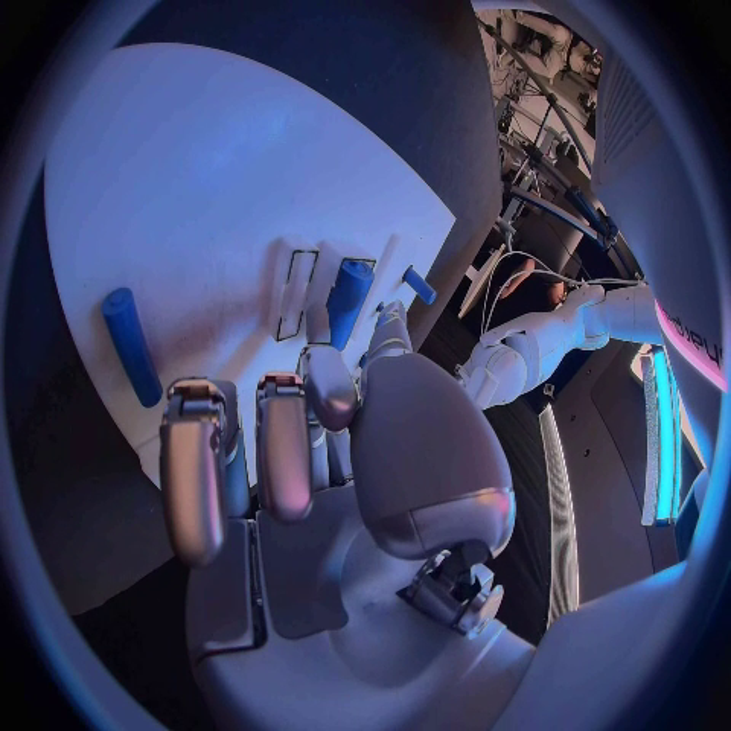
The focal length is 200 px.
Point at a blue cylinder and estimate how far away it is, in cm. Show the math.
Pixel: (354, 280)
Endpoints: (329, 297), (359, 309)
Span in the image = √((359 - 329)² + (309 - 297)²) = 32 px
Real span ≈ 2.2 cm
Distance from the camera = focal length × real span / span in the image = 200 × 2.2 / 32 = 13.8 cm
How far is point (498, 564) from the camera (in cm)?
85.6
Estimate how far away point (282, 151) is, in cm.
7.2
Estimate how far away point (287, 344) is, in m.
0.164
